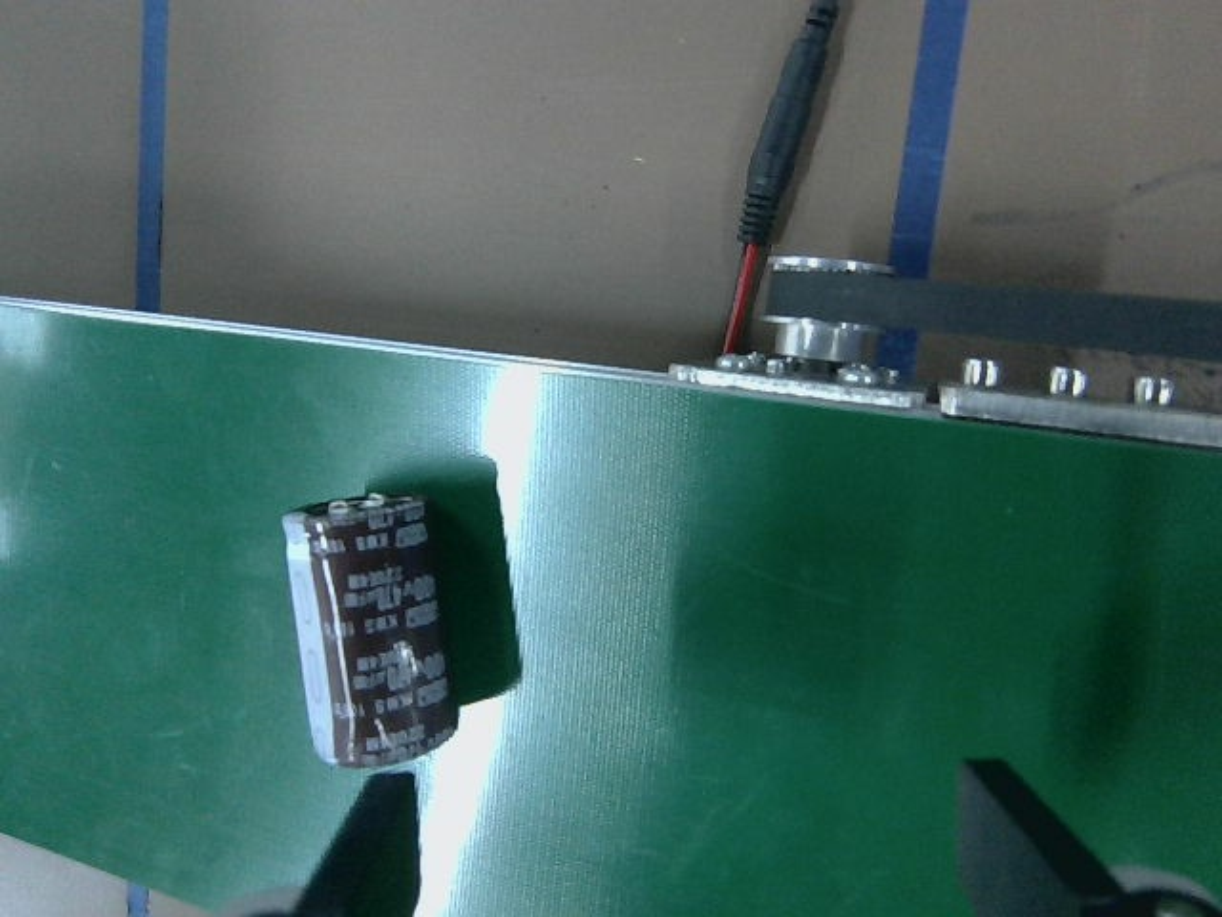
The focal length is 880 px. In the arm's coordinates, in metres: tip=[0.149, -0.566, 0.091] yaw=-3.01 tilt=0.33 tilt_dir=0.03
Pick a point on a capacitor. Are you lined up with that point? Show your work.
Capacitor: pixel (379, 702)
Spot straight below the gripper: (711, 736)
Error right in the picture ≈ -0.067 m
Error up in the picture ≈ 0.007 m
Picture right, in the arm's axes = (cos(yaw), sin(yaw)) = (cos(-3.01), sin(-3.01)) = (-0.991, -0.131)
Picture up, in the arm's axes = (-sin(yaw), cos(yaw)) = (0.131, -0.991)
Move = error right × picture right + error up × picture up = -0.067 × (-0.991, -0.131) + 0.007 × (0.131, -0.991) = (0.067, 0.002) m
Goal = tip + move = (0.149, -0.566) + (0.067, 0.002) = (0.216, -0.564) m
Distance to move = √(0.067² + 0.002²) = 0.067 m
Lined up (within 0.02 m)? 0.067 ≥ 0.02, so no
